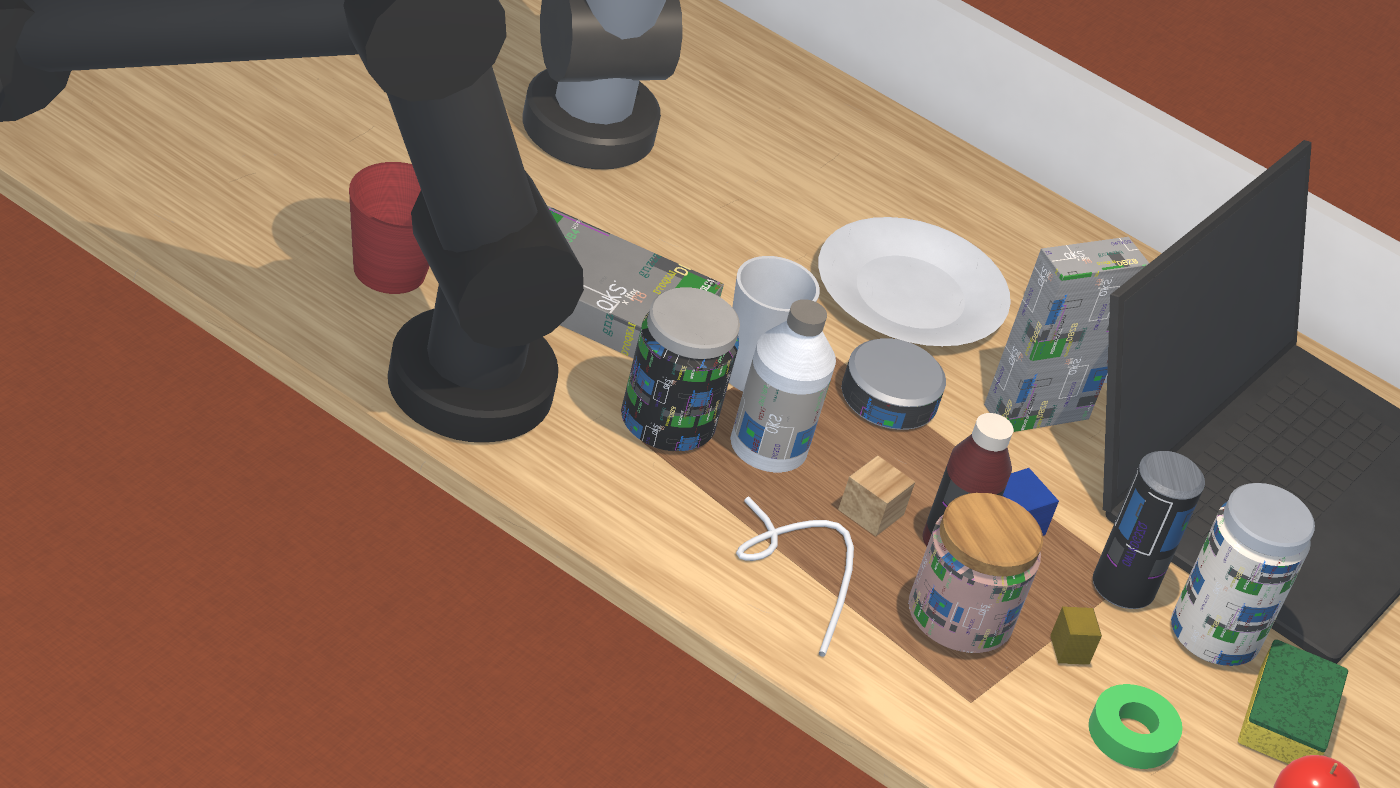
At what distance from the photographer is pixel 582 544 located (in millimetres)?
2137

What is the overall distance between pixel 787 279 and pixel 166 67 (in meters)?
0.622

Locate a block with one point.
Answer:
(876,495)

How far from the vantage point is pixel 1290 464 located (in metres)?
2.364

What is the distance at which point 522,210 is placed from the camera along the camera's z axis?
208.7cm

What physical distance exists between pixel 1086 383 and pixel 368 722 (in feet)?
3.048

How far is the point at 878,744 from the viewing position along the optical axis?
6.706ft

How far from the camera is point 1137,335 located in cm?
221.7

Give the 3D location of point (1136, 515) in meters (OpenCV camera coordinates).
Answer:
(0.343, 0.095, 2.145)

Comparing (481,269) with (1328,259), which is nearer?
(481,269)

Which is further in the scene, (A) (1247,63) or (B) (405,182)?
(A) (1247,63)

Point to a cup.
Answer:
(386, 228)

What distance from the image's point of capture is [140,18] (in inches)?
77.24

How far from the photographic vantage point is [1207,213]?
252.7 cm

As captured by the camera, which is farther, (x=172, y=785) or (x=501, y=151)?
(x=172, y=785)

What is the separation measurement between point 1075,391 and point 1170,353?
0.098 m

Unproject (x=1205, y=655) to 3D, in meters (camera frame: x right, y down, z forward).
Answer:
(0.401, 0.208, 2.170)

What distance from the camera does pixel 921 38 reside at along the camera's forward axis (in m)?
2.623

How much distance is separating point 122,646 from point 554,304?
0.951 meters
